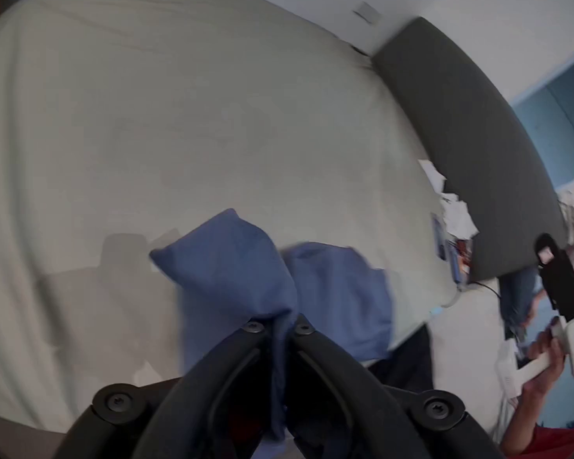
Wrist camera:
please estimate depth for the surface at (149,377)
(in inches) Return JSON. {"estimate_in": 7.1}
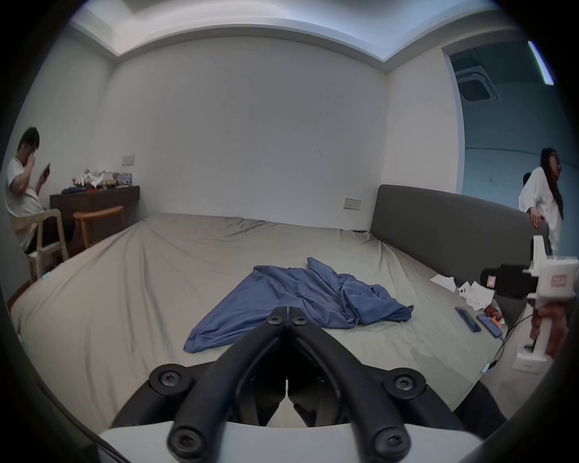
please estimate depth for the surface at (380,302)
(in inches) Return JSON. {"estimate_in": 17.4}
